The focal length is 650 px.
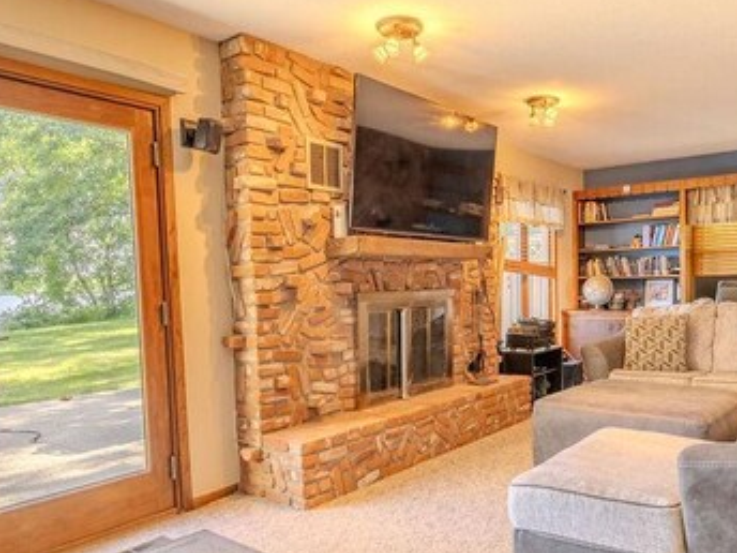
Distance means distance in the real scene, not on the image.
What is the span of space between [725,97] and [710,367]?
1768 millimetres

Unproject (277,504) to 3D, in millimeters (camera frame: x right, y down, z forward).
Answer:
(-426, 1107, 3167)

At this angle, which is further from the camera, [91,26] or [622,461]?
[91,26]

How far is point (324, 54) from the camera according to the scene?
3.52m

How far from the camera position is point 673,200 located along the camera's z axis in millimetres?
6115

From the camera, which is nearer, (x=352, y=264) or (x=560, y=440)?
(x=560, y=440)

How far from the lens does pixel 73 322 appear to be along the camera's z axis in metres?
2.91

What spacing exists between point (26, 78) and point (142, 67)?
1.43 ft

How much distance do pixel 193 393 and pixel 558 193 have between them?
423 cm

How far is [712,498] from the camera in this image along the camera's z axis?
1.51m

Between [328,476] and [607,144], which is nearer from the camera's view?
[328,476]

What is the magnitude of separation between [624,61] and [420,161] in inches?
48.9

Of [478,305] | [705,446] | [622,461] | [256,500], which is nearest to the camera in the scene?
[705,446]

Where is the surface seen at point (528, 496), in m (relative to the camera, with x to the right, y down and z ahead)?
(0.50, 0.68, 1.92)

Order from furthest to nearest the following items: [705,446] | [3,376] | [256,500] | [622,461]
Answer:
[256,500]
[3,376]
[622,461]
[705,446]

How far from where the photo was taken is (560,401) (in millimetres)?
3231

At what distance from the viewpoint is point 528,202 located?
573 centimetres

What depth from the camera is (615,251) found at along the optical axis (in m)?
6.45

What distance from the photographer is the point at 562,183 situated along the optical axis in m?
6.37

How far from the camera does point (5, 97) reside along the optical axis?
9.12 feet

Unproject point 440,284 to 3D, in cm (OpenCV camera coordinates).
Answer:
(50, 6, 436)

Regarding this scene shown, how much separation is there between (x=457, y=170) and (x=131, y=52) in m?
1.91

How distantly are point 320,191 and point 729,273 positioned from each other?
4.23 meters
